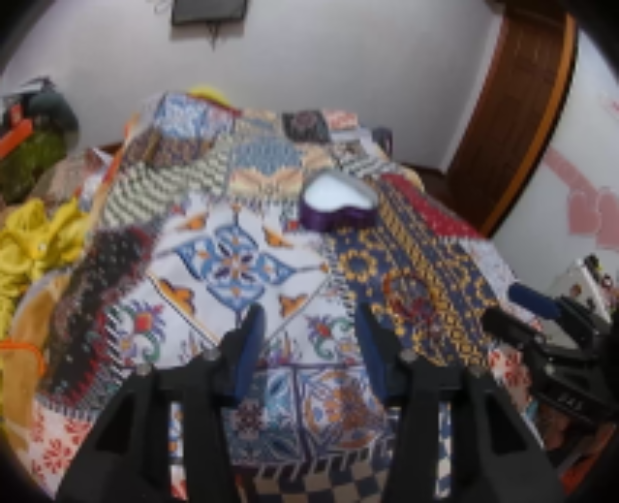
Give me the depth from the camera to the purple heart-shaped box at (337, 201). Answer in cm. about 28.4 centimeters
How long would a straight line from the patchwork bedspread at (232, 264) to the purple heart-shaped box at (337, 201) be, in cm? about 14.7 centimeters
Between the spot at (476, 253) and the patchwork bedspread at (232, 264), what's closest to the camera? the patchwork bedspread at (232, 264)
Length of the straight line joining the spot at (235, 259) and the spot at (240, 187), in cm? about 13.0 centimeters
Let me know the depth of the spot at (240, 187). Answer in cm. about 30.0 centimeters
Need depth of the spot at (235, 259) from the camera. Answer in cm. about 21.2 centimeters
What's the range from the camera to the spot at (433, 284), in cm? about 23.2 centimeters
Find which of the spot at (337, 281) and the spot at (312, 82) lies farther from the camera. the spot at (312, 82)
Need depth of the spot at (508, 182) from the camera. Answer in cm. about 126.9 centimeters
